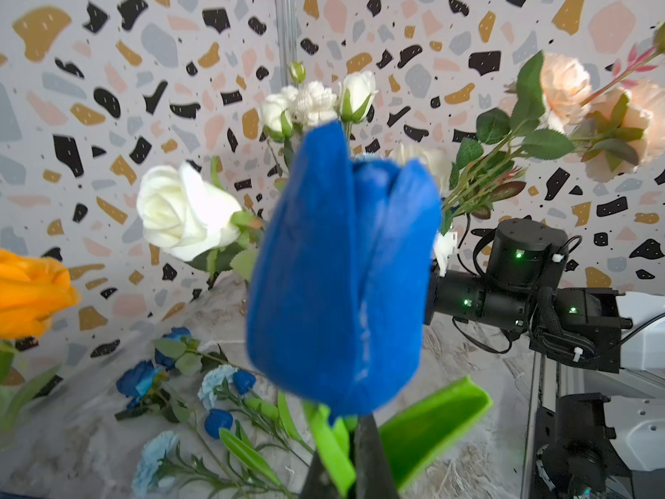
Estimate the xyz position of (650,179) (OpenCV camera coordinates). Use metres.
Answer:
(0.538, -0.111, 0.437)

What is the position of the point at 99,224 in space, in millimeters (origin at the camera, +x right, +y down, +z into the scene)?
(-398, -39, 512)

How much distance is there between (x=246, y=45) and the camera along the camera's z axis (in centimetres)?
63.5

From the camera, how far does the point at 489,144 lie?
292 millimetres

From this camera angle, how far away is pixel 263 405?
483 mm

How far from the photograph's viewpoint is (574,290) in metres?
0.297

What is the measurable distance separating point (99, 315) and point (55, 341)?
66 mm

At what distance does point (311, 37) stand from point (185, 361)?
71.4 cm

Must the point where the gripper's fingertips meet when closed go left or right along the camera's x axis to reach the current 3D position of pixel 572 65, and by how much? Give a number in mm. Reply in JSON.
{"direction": "right", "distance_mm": 193}

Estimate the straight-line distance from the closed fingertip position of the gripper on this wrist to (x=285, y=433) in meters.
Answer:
0.435

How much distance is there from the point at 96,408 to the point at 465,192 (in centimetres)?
65.9

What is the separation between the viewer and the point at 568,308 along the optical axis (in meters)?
0.281

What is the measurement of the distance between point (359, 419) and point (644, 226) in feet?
2.223

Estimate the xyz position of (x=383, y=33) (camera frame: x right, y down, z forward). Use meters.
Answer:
(0.110, -0.423, 0.594)

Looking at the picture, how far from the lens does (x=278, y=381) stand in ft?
0.233

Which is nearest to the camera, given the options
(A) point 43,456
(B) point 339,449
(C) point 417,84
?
(B) point 339,449

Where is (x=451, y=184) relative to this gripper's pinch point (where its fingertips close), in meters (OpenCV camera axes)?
(0.130, -0.122, 0.217)

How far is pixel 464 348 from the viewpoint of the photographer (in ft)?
1.924

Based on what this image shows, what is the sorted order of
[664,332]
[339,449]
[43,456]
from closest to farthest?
[339,449] → [664,332] → [43,456]

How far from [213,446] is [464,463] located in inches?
15.73

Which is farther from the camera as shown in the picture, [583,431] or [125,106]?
[125,106]

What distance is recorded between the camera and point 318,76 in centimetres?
71.4

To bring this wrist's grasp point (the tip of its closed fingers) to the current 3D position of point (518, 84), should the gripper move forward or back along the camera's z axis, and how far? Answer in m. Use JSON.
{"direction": "forward", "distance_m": 0.146}

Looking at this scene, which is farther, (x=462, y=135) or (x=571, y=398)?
(x=462, y=135)

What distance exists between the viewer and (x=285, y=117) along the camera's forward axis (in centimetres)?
39.0

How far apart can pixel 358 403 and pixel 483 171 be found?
0.302 metres
